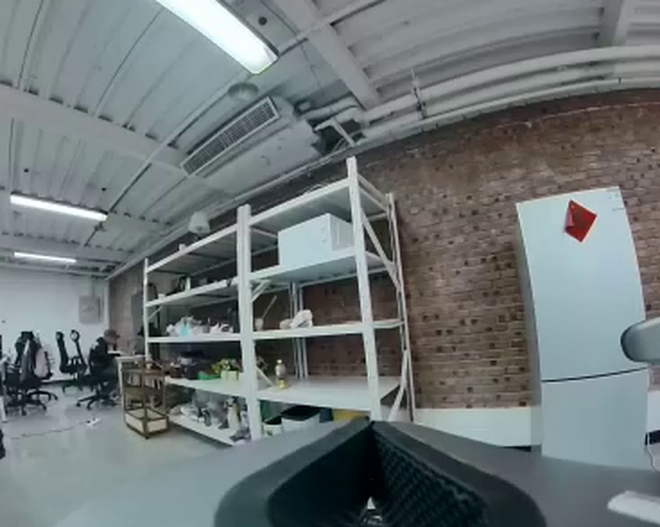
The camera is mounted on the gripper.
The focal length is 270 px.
Prompt: Can you tell me which is farther away, the surface at (253, 174) or the surface at (438, 422)?
Response: The surface at (253, 174).

Prompt: Going by depth from the camera, is the surface at (325, 269) the nearer one relative to the surface at (208, 302)? (yes/no)
Response: Yes.

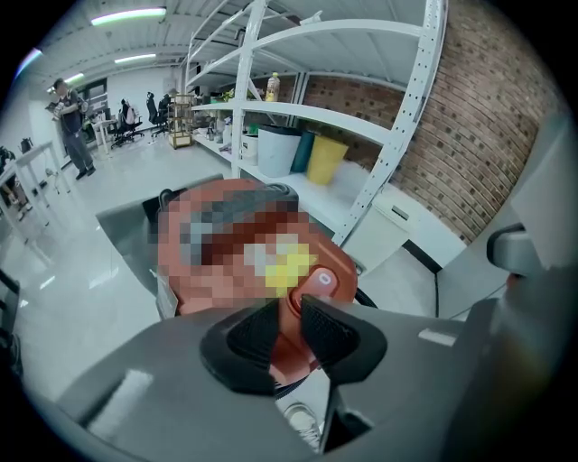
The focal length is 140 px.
Prompt: Can you tell me which is farther away, the power switch at pixel (323, 281) or the surface at (324, 206)?
Response: The surface at (324, 206).

Prompt: Going by depth from the camera, is the surface at (212, 260) the nearer one relative to the surface at (215, 143)? (yes/no)
Response: Yes.

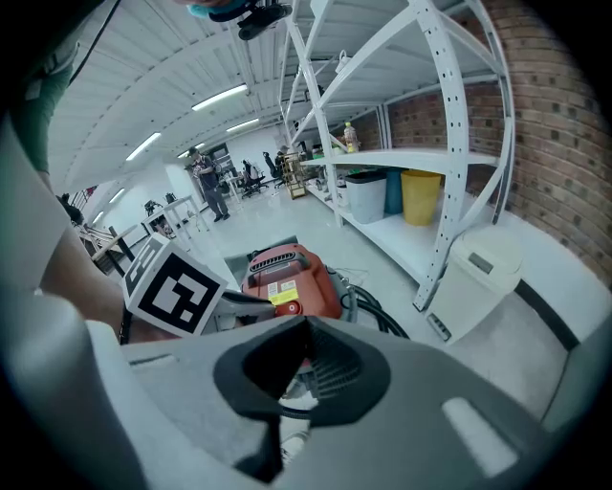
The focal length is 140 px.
Prompt: Can you tell me which is farther away, the surface at (186, 159) or the vacuum at pixel (286, 278)?
Response: The surface at (186, 159).

Prompt: Going by depth from the camera, is the surface at (392, 276) the nearer one relative to the surface at (278, 199)? (yes/no)
Response: Yes.

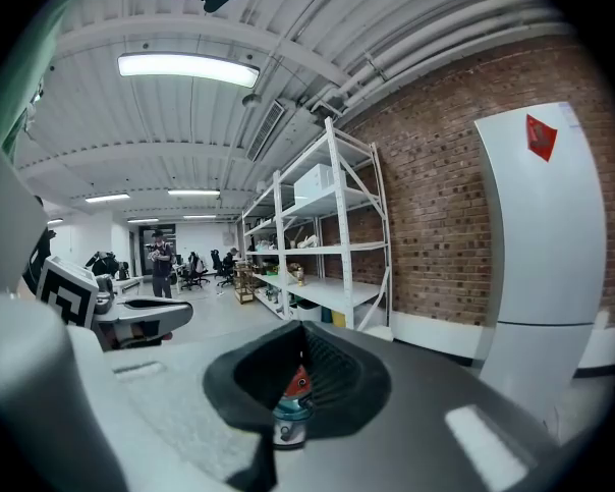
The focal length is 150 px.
Prompt: Can you tell me which is farther away, the surface at (389, 307) or the surface at (367, 223)?
Response: The surface at (367, 223).

Prompt: Going by depth from the camera, is the surface at (240, 206) the nearer one relative to the surface at (341, 112)? (yes/no)
Response: No.

